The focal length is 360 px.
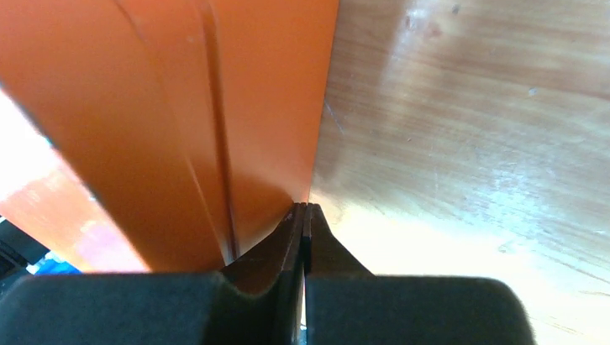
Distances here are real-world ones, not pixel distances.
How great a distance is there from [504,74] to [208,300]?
8.6 centimetres

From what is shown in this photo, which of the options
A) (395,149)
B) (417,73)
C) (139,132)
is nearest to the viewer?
(139,132)

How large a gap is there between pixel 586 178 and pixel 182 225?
0.105 meters

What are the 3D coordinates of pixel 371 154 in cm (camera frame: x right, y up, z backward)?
(2.4, 0.7, -12.8)

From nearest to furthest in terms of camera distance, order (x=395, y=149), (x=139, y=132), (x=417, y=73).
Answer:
(x=139, y=132) < (x=417, y=73) < (x=395, y=149)

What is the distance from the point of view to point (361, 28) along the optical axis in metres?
0.098

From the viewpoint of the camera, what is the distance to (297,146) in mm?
121

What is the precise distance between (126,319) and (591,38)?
0.311 feet

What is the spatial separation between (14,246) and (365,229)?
460mm

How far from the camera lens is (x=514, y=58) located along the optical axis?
0.082 metres

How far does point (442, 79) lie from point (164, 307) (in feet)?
0.289

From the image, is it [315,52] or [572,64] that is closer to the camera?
[572,64]

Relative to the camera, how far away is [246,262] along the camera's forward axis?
0.280 ft

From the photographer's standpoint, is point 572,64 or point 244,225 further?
point 244,225

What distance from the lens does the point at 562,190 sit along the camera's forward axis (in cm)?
9.9

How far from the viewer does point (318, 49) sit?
0.102 m

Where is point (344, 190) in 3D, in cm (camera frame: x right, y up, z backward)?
(1.7, -0.7, -15.1)

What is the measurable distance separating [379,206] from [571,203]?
65 millimetres

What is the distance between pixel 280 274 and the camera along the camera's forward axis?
0.251 feet

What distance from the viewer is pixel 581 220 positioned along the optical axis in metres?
0.102

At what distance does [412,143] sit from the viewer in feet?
0.379

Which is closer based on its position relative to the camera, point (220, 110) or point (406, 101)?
point (220, 110)

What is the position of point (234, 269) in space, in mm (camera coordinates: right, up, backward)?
(-16, -22, -82)
